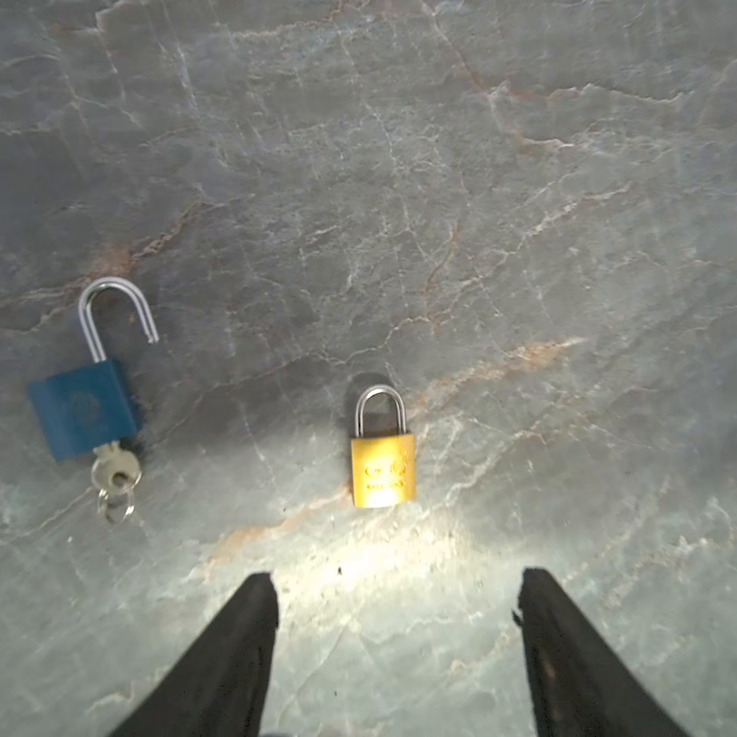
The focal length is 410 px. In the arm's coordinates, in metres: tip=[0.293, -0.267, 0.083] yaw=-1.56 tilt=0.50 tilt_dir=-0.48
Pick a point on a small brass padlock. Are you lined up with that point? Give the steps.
Small brass padlock: pixel (381, 456)
Spot straight below the gripper: (341, 496)
Offset right in the picture ≈ 0.014 m
Offset up in the picture ≈ 0.017 m
Picture right, in the arm's axes = (cos(yaw), sin(yaw)) = (cos(-1.56), sin(-1.56)) = (0.011, -1.000)
Picture up, in the arm's axes = (-sin(yaw), cos(yaw)) = (1.000, 0.011)
Move = offset right × picture right + offset up × picture up = 0.014 × (0.011, -1.000) + 0.017 × (1.000, 0.011) = (0.017, -0.014) m
Goal = tip + move = (0.293, -0.267) + (0.017, -0.014) = (0.310, -0.281) m
Length of the move = √(0.017² + (-0.014)²) = 0.022 m
Lined up (within 0.02 m)? 0.022 ≥ 0.02, so no
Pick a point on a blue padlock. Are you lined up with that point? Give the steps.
Blue padlock: pixel (86, 413)
Spot straight below the gripper: (341, 496)
Offset right in the picture ≈ -0.083 m
Offset up in the picture ≈ 0.036 m
Picture right, in the arm's axes = (cos(yaw), sin(yaw)) = (cos(-1.56), sin(-1.56)) = (0.011, -1.000)
Picture up, in the arm's axes = (-sin(yaw), cos(yaw)) = (1.000, 0.011)
Move = offset right × picture right + offset up × picture up = -0.083 × (0.011, -1.000) + 0.036 × (1.000, 0.011) = (0.035, 0.083) m
Goal = tip + move = (0.293, -0.267) + (0.035, 0.083) = (0.328, -0.184) m
Length of the move = √(0.035² + 0.083²) = 0.090 m
Lined up (within 0.02 m)? 0.090 ≥ 0.02, so no
